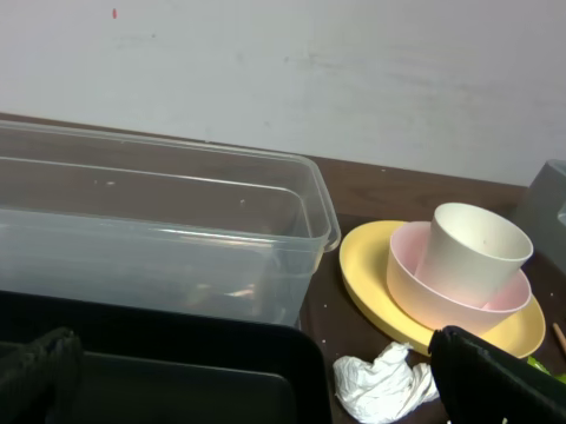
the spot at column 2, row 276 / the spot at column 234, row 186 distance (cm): 19.2
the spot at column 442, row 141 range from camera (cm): 61.9
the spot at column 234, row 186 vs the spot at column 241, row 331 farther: spot at column 234, row 186
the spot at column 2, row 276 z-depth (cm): 24.2
